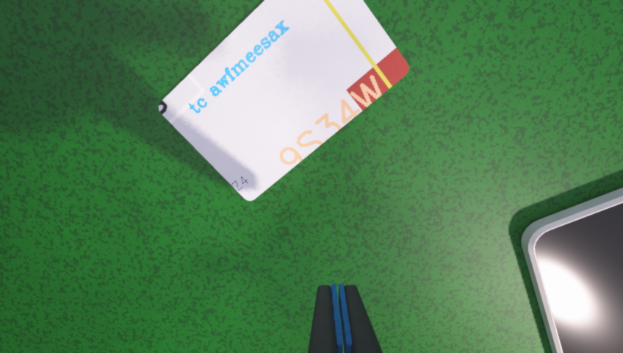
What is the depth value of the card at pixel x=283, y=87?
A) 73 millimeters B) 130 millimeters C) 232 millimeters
B) 130 millimeters
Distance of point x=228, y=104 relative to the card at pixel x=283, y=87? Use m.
0.023 meters
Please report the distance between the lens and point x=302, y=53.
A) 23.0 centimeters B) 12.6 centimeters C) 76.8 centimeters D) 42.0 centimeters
B) 12.6 centimeters
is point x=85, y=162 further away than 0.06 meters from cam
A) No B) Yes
B) Yes
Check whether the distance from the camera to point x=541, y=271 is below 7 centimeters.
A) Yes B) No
B) No
